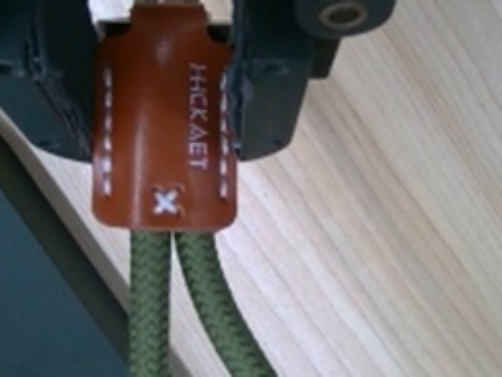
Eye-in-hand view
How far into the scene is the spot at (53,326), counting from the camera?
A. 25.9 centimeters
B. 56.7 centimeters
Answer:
A. 25.9 centimeters
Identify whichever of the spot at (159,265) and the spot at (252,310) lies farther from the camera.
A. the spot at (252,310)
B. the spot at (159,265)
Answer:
A. the spot at (252,310)
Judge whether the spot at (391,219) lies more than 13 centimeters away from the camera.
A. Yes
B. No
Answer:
A. Yes
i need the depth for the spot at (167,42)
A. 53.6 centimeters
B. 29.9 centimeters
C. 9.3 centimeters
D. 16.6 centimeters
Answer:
C. 9.3 centimeters
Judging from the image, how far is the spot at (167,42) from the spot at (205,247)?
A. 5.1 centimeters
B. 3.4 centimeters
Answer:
B. 3.4 centimeters
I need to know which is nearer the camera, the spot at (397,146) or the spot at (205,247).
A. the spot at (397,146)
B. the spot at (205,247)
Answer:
B. the spot at (205,247)
